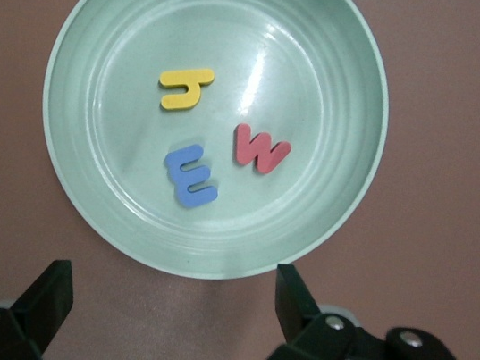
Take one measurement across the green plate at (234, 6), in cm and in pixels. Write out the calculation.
Actual span ≈ 19.8 cm
Opposite edges: (43, 106), (387, 106)
Apparent span = 387 − 43 = 344 px
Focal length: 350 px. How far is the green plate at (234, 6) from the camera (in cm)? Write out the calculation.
Depth = focal length × actual span / apparent span = 350 × 19.8 / 344 = 20.1 cm
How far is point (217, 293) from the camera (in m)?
0.228
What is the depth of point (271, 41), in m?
0.222
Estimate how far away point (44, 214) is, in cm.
22.6
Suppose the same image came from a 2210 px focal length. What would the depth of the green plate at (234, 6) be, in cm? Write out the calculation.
Depth = focal length × actual span / apparent span = 2210 × 19.8 / 344 = 127.2 cm
